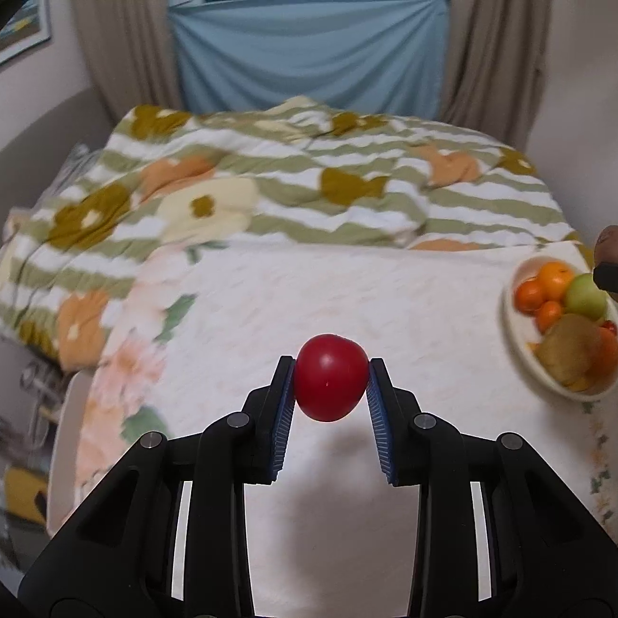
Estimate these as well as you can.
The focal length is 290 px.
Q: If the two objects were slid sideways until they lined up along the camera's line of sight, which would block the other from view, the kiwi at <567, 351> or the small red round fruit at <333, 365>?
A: the small red round fruit
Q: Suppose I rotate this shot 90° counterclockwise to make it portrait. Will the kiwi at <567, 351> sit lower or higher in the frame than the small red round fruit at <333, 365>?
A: higher
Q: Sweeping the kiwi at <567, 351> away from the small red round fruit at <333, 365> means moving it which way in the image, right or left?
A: right
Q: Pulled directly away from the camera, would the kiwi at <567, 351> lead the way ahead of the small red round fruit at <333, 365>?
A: yes
